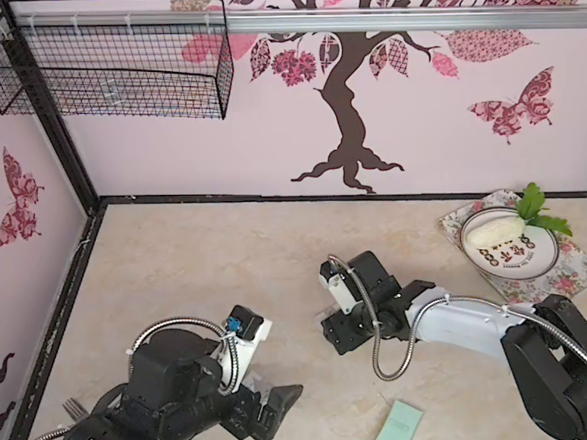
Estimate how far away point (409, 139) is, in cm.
118.4
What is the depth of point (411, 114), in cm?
113.4
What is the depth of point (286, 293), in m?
1.079
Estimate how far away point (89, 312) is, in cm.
104.1
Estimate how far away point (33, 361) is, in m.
1.031
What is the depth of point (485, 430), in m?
0.894
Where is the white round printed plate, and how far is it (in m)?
(538, 247), 1.131 m
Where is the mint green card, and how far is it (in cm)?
(403, 420), 88.5 cm
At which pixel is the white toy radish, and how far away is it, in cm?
(532, 202), 116.5 cm
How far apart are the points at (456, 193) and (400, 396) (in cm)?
52.0
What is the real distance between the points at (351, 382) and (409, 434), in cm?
13.6
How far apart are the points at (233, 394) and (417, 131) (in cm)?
74.0
